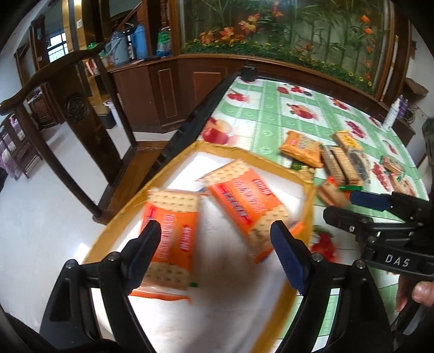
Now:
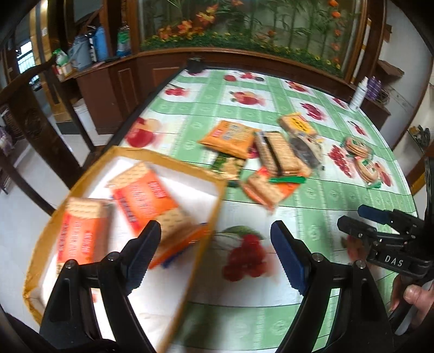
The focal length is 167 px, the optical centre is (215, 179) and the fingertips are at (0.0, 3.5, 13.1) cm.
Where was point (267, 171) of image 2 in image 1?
[335, 180]
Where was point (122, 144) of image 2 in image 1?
[201, 140]
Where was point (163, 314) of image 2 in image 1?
[261, 309]
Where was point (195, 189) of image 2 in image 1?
[282, 190]
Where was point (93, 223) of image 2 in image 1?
[191, 217]
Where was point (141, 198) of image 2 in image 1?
[248, 194]
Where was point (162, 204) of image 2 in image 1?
[269, 200]
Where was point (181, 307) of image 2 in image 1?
[281, 300]
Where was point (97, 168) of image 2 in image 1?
[180, 160]
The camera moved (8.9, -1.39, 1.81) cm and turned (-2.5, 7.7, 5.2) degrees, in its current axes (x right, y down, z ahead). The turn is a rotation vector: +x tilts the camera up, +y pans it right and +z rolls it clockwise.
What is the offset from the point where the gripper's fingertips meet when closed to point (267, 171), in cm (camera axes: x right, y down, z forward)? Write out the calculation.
Same point in image 1: (335, 180)
Lens distortion: too large to triangulate
Depth by eye ≈ 22.2 cm
Right of the camera ≈ 7.3 cm
Down from the camera ≈ -1.1 cm
From the fingertips = (right, down, depth) - fingertips = (7.3, -1.1, 22.2) - (0.0, 3.5, 13.1) = (7.3, -4.6, 9.1) cm
Would the fingertips close on that exact spot? no
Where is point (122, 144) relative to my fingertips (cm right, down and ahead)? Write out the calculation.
Same point in image 1: (201, 140)
Lens distortion: too large to triangulate
Depth by eye ≈ 25.6 cm
Right of the camera ≈ -16.2 cm
Down from the camera ≈ -6.0 cm
From the fingertips = (right, down, depth) - fingertips = (-16.2, -6.0, 25.6) - (0.0, 3.5, 13.1) = (-16.2, -9.5, 12.5) cm
Would the fingertips close on that exact spot? no
